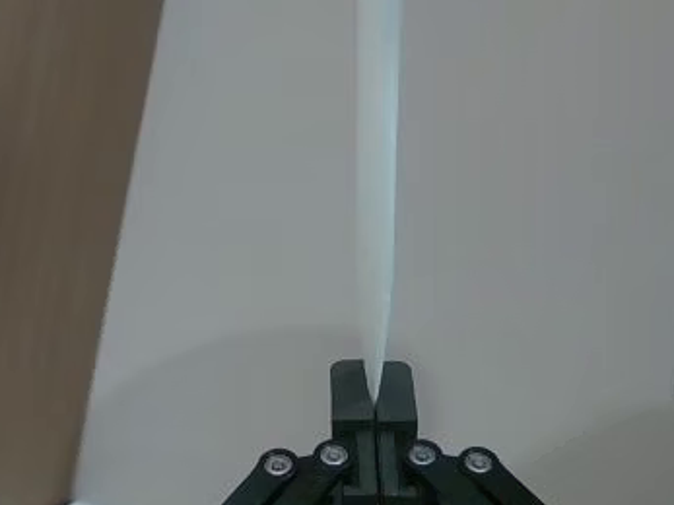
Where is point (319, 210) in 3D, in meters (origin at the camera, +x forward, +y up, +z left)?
(0.696, 0.038, 0.016)

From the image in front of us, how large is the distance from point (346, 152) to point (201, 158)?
0.14 m

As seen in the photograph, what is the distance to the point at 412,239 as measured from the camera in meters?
0.65

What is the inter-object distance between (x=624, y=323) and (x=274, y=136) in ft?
1.12

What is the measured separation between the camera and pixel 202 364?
0.74m

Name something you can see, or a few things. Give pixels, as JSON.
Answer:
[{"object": "straw", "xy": [381, 39]}]

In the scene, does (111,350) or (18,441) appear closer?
(18,441)

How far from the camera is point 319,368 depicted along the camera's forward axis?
0.71 metres

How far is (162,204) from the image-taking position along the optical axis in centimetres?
73.0

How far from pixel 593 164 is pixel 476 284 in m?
0.14

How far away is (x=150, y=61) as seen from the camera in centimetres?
71.4

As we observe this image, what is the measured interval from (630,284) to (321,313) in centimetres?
26.9

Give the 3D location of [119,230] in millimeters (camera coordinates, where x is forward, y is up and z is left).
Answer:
(744, 22, 211)

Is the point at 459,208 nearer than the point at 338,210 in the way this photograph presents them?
Yes

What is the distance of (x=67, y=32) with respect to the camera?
583mm

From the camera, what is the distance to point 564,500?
639mm

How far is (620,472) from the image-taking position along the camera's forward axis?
2.049 ft

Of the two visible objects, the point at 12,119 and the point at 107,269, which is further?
the point at 107,269
